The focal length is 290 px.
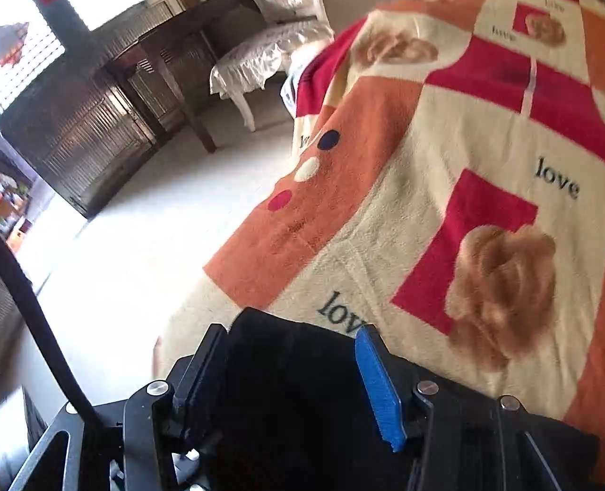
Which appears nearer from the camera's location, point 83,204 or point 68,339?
point 68,339

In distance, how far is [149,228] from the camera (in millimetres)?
1516

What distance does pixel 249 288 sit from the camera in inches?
10.96

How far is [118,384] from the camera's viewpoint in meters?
0.987

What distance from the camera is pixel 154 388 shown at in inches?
2.68

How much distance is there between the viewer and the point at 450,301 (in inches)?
8.13

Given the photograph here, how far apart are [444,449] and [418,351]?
15.8 cm

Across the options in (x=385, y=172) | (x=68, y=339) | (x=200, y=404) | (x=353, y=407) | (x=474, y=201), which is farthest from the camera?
(x=68, y=339)

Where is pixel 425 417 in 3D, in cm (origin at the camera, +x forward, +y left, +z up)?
(6.4, -3.5, -4.7)

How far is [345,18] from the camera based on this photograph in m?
1.187

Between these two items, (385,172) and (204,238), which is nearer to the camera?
(385,172)

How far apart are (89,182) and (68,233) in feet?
1.733

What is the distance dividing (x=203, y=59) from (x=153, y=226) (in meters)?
1.241

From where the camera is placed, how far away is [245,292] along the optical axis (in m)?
0.277

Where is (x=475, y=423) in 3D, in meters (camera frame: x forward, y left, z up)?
(0.059, -0.050, -0.050)

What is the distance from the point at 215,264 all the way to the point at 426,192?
0.776ft

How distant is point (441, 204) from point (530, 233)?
9.2cm

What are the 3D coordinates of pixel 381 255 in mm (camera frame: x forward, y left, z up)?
(248, -70, -8)

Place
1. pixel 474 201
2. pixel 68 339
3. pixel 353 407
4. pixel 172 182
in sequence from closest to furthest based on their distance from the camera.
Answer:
pixel 353 407 < pixel 474 201 < pixel 68 339 < pixel 172 182

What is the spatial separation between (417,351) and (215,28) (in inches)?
83.98

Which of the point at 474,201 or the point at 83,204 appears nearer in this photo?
the point at 474,201

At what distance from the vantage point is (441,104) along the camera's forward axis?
0.927 ft

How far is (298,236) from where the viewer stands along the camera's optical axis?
0.293 m
